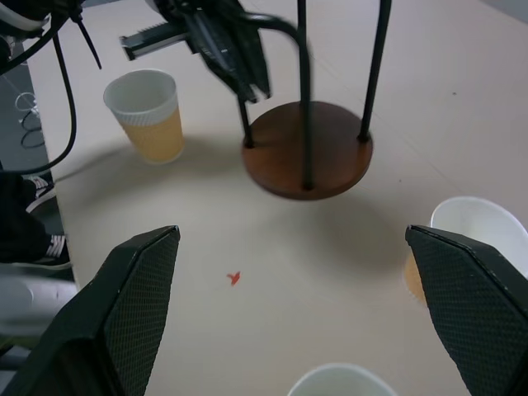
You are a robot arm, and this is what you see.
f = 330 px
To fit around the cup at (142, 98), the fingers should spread 7 cm.
